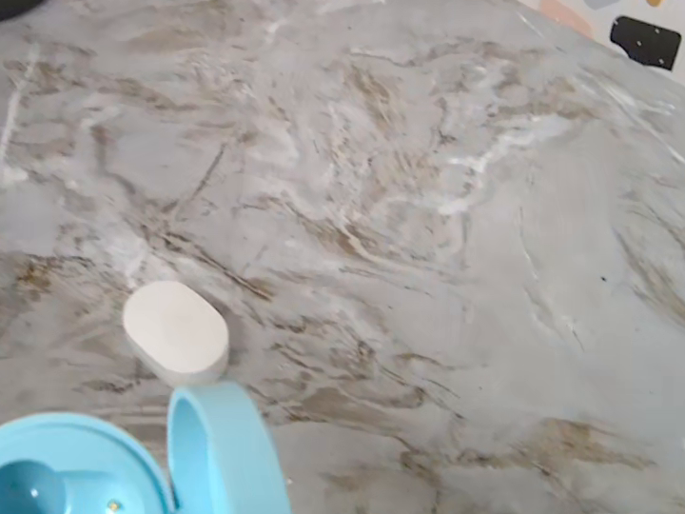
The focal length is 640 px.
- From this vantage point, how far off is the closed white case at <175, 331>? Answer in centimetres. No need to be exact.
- 31 centimetres.
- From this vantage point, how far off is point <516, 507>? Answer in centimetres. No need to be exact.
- 31 centimetres.
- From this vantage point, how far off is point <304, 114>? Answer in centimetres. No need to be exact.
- 46 centimetres.
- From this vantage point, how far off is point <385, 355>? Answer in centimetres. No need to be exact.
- 35 centimetres.
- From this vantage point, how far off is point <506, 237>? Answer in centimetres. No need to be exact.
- 41 centimetres.
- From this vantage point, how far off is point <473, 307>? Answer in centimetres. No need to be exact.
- 38 centimetres.
